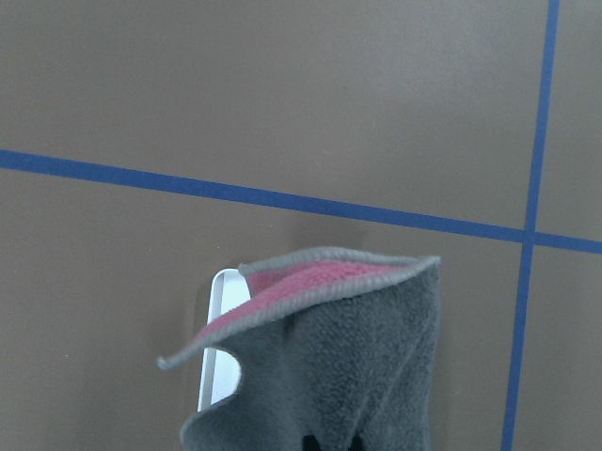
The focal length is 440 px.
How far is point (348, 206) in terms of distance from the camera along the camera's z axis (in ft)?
0.96

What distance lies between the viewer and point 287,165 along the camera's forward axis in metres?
0.28

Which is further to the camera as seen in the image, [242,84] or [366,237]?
[366,237]

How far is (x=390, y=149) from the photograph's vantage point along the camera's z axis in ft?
0.98

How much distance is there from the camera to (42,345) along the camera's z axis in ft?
0.80

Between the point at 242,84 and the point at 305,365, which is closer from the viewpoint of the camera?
the point at 305,365

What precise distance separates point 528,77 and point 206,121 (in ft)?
0.80

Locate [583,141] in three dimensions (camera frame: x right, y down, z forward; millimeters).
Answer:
(223, -69, 345)

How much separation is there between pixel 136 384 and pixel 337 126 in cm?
20.3

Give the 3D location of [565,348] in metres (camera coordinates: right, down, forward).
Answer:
(0.208, 0.094, 0.343)

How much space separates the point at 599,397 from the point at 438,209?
21.3cm

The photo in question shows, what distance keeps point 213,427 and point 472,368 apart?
206mm

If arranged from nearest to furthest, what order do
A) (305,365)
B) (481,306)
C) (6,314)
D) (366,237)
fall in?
1. (305,365)
2. (6,314)
3. (366,237)
4. (481,306)

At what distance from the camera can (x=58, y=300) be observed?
0.25 m

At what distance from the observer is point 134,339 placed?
25.8 centimetres

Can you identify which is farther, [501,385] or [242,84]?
[501,385]

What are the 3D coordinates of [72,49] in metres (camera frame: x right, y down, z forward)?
(-0.129, -0.101, 0.247)

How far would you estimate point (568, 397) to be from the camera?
0.34m

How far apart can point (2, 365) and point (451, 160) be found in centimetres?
30.9

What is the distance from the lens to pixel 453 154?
1.029ft

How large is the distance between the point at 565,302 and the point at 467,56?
0.20 meters

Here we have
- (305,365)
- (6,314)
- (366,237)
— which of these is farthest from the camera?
(366,237)

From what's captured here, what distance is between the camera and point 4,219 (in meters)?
0.24
